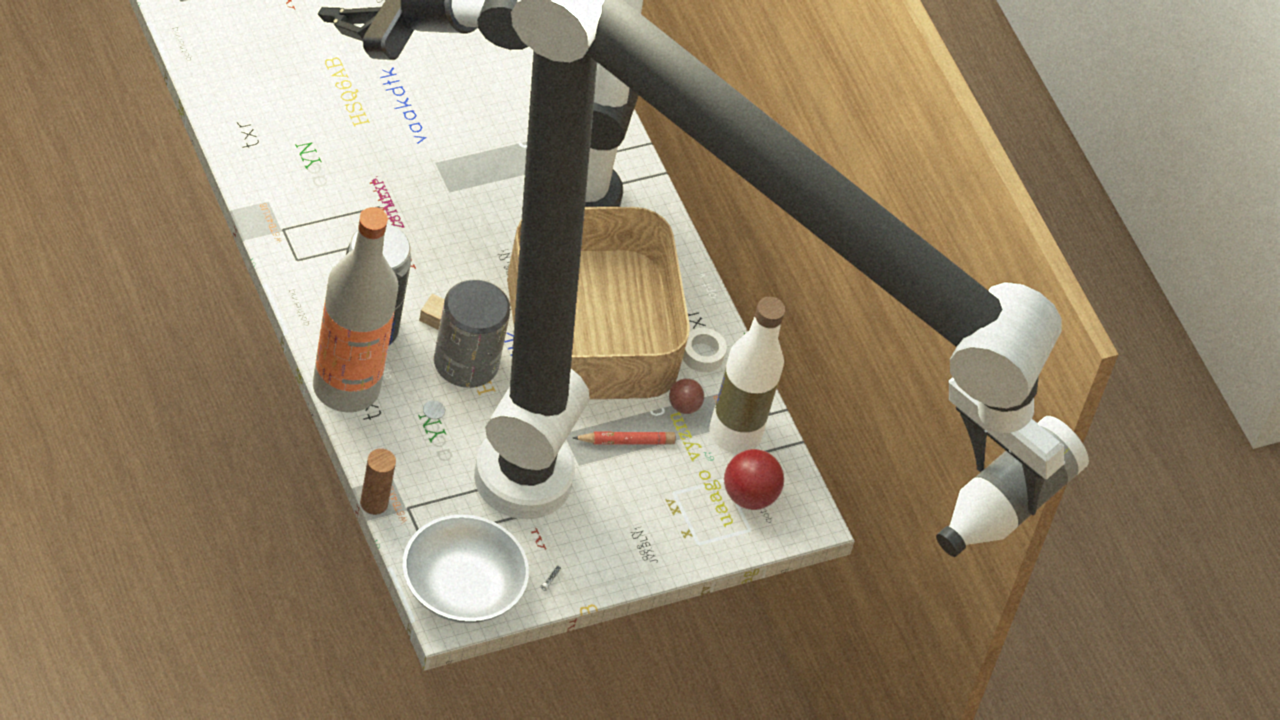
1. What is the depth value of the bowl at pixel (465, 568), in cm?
480
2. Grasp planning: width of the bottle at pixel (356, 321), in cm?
8
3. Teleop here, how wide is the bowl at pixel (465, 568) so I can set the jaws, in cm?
13
